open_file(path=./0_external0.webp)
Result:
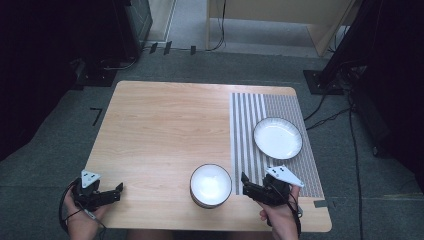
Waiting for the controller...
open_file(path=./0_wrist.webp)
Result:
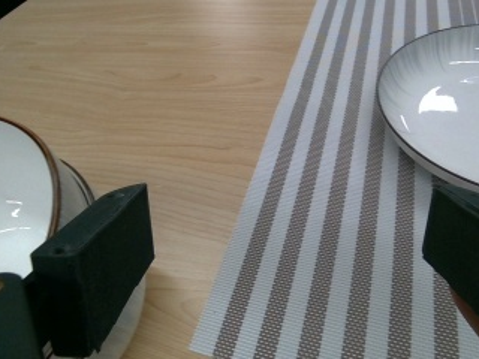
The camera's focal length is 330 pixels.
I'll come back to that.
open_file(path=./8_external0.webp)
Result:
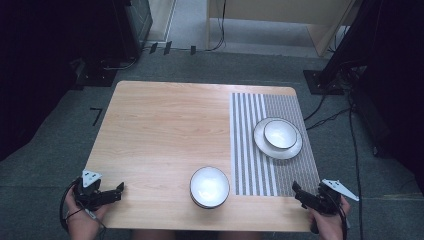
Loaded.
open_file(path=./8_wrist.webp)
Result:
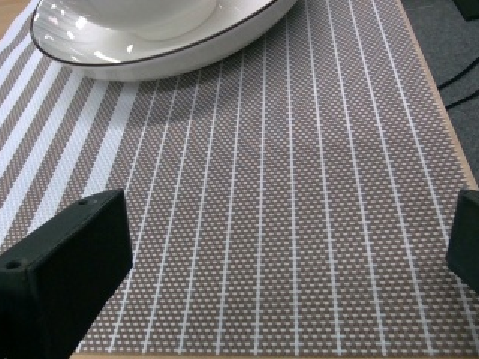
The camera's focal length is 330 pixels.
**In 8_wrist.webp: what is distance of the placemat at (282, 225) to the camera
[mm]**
124

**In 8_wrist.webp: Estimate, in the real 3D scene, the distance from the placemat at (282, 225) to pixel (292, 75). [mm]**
86

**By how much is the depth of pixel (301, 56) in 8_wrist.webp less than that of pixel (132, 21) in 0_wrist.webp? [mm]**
294

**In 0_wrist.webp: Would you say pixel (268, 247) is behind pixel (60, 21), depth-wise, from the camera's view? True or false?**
False

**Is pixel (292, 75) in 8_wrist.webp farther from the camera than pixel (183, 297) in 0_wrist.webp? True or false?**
False

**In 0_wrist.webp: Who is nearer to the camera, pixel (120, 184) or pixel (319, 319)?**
pixel (319, 319)

